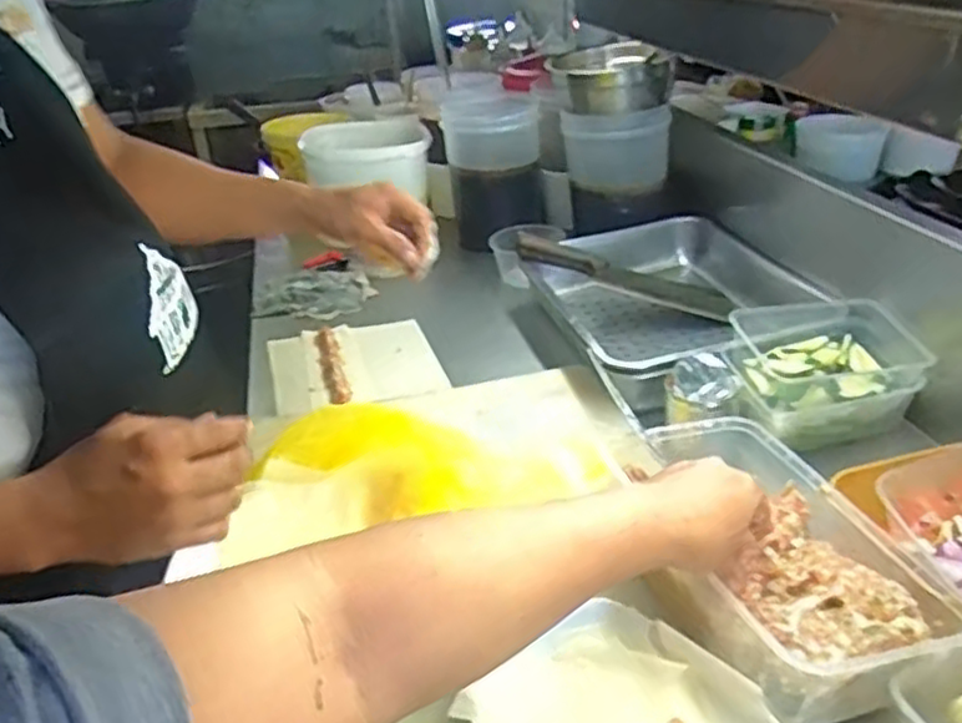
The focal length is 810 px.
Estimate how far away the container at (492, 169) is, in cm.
144.8
